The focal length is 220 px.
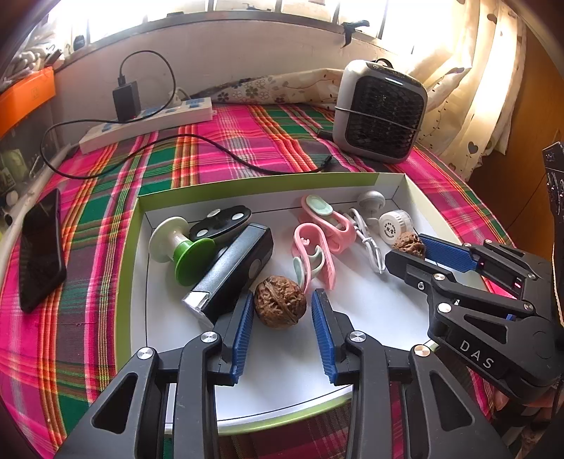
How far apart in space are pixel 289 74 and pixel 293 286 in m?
0.42

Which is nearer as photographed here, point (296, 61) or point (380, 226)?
point (380, 226)

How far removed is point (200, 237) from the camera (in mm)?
132

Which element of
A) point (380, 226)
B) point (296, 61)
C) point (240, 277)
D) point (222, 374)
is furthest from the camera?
point (296, 61)

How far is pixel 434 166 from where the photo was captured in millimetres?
318

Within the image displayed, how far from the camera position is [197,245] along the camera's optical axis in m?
0.11

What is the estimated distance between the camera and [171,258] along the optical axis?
0.404ft

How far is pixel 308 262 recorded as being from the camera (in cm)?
13.2

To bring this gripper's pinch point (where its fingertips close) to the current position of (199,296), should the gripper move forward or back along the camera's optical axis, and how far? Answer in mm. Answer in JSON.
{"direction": "back", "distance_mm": 31}

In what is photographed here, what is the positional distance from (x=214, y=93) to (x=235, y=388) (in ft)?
1.55

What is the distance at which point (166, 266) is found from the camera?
13.6 centimetres

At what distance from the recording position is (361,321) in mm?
128

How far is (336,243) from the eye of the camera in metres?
0.15

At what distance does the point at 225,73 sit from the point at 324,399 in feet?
1.72

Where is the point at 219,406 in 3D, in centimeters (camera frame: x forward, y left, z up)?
(8.8, 3.3, -8.9)

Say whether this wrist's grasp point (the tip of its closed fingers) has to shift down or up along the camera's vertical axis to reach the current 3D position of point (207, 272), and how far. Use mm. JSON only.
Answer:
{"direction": "up", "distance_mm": 18}

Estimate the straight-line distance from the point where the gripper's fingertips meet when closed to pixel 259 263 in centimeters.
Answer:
2.4

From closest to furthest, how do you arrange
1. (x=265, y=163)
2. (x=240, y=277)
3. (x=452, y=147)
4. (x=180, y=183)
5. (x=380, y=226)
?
(x=240, y=277)
(x=380, y=226)
(x=180, y=183)
(x=265, y=163)
(x=452, y=147)

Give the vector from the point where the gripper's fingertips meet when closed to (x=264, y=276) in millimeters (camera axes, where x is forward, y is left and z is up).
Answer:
(11, 11, 11)

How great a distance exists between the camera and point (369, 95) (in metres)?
0.20

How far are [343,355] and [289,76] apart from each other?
450 millimetres

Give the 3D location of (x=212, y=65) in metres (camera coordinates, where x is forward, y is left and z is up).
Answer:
(0.324, 0.143, 0.359)

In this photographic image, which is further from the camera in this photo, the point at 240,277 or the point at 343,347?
the point at 240,277

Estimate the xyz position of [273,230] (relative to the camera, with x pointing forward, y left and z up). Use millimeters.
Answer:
(167, 7, 8)

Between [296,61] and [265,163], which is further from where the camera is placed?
[296,61]

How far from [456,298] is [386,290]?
6.2 centimetres

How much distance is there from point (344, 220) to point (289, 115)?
0.29 metres
